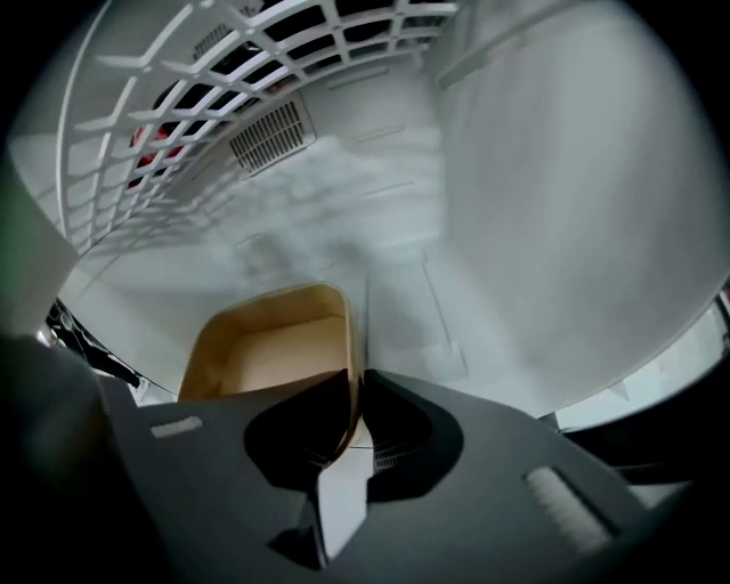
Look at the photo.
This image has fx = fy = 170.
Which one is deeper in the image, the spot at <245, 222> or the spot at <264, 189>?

the spot at <245, 222>

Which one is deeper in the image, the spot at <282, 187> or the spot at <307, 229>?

the spot at <307, 229>

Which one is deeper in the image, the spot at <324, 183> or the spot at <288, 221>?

the spot at <288, 221>

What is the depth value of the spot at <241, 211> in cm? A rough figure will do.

20 cm

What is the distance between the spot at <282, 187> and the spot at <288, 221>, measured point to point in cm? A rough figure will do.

5 cm

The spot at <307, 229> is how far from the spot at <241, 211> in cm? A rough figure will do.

10 cm

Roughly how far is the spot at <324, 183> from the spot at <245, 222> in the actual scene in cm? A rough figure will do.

13 cm

